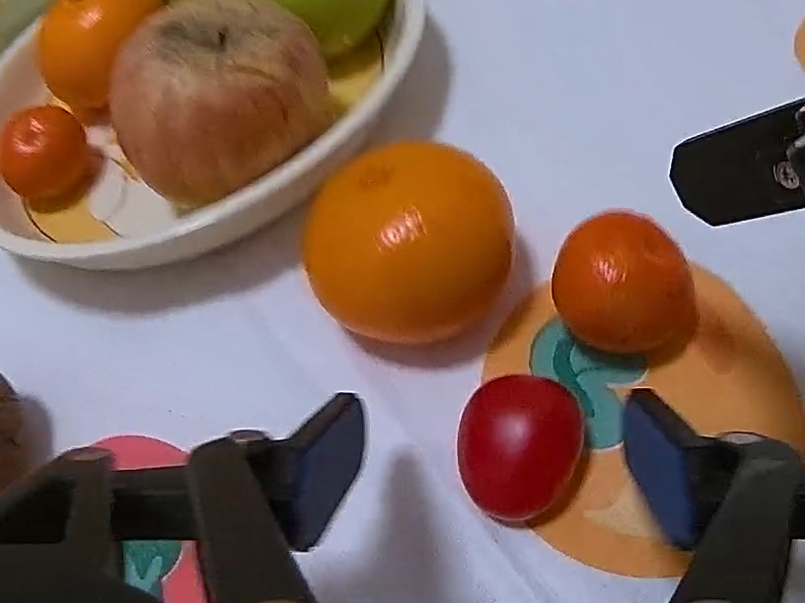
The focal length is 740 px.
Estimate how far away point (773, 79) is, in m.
0.273
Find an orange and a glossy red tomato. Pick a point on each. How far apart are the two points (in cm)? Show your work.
Orange: at (408, 239), depth: about 18.5 cm
Glossy red tomato: at (518, 440), depth: about 16.8 cm
Difference in the image plane: about 5.4 cm
Depth difference = 18.5 - 16.8 = 1.7 cm
Total distance = sqrt(difference in the image plane^2 + depth difference^2) = sqrt(5.4^2 + 1.7^2) = 5.7 cm
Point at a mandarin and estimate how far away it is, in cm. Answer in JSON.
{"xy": [86, 27], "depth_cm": 25.6}
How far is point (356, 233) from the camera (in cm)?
18.7
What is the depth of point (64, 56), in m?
0.255
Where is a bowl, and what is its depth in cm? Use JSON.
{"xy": [129, 209], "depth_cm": 24.8}
